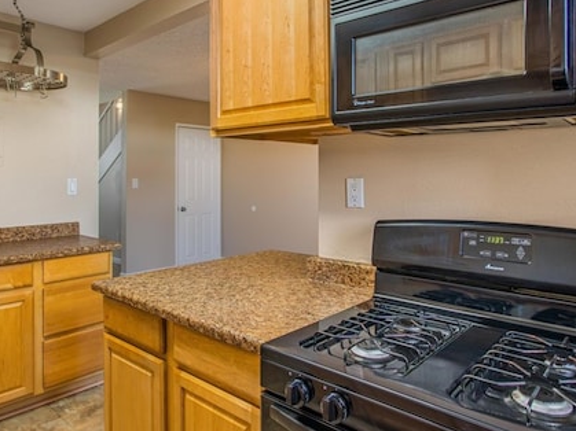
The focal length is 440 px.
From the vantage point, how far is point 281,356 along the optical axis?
1.04 meters

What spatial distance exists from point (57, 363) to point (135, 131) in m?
3.14

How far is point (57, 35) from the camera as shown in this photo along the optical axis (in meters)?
2.90

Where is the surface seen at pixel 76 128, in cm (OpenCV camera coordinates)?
(-153, -63, 304)

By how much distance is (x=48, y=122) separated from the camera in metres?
2.88

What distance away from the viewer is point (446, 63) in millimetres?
1051

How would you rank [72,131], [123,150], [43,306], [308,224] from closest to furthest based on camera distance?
[43,306]
[72,131]
[123,150]
[308,224]

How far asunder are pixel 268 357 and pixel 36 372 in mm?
1898

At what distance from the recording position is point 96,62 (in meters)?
3.13

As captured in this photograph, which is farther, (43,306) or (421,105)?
(43,306)

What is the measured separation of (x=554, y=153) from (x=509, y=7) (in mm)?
480

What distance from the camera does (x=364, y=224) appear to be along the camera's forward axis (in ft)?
5.39

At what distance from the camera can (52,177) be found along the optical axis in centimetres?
292

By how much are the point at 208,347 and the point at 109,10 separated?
237 centimetres

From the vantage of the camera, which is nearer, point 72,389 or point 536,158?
point 536,158

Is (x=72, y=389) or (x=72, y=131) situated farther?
(x=72, y=131)

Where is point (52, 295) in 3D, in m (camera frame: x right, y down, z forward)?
(-1.30, 0.44, 2.36)

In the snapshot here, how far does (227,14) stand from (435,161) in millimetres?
892

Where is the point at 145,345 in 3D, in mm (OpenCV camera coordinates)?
(-482, 434, 1459)

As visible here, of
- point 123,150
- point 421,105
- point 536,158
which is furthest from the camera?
point 123,150

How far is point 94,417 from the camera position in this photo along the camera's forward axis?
233 centimetres

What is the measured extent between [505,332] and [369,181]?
67cm

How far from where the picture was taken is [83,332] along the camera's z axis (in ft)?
8.32
